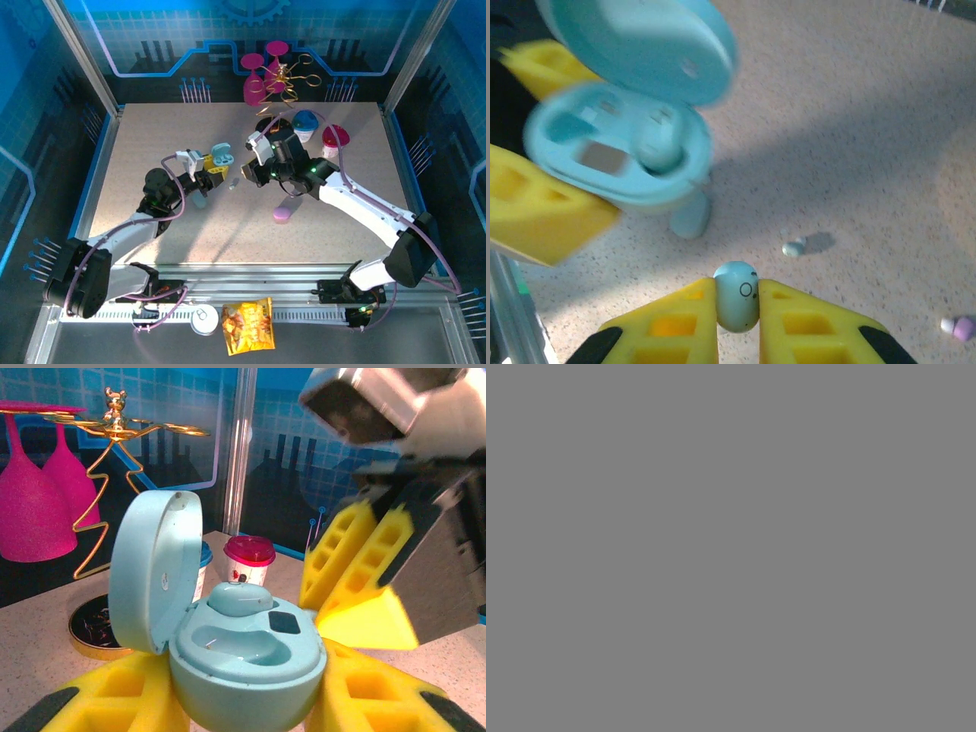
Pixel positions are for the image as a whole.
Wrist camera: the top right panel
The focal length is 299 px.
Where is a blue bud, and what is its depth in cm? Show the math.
Position in the image: (737, 304)
Endpoints: (734, 261), (741, 332)
Span in the image = √((741 - 734)² + (332 - 261)²) = 71 px
Actual span ≈ 2.1 cm
Depth = focal length · actual span / span in the image = 299 · 2.1 / 71 = 8.8 cm
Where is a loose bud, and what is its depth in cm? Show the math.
Position in the image: (794, 247)
Endpoints: (782, 247), (805, 247)
Span in the image = 805 - 782 = 23 px
Actual span ≈ 2.4 cm
Depth = focal length · actual span / span in the image = 299 · 2.4 / 23 = 31.2 cm
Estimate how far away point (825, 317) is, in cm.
6.8
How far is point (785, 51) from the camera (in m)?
0.480
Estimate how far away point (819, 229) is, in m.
0.333
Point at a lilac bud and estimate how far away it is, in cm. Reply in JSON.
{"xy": [961, 328], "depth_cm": 25.5}
